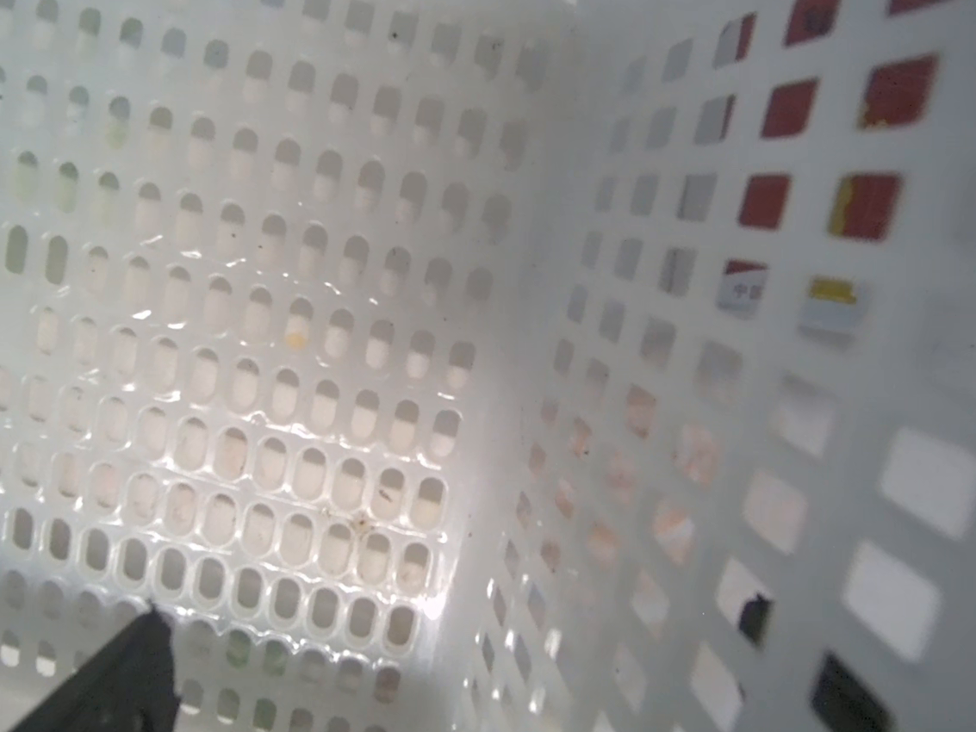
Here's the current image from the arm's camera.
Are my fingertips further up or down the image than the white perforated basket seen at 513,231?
down
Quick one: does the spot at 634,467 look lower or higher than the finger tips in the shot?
higher
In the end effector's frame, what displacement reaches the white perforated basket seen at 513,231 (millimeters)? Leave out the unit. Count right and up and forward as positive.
(17, 36, 75)
